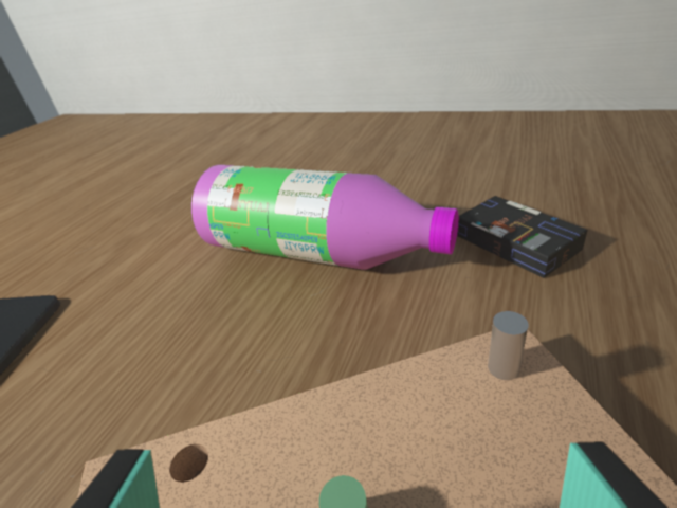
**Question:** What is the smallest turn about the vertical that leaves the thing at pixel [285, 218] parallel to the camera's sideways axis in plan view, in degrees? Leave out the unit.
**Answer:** 23

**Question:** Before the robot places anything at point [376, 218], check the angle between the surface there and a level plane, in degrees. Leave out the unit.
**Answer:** 56

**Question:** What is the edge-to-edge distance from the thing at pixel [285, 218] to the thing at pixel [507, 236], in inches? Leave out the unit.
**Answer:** 1

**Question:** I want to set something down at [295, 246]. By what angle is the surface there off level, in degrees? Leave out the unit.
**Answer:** 81

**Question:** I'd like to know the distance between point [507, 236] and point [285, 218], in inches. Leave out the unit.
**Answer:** 6

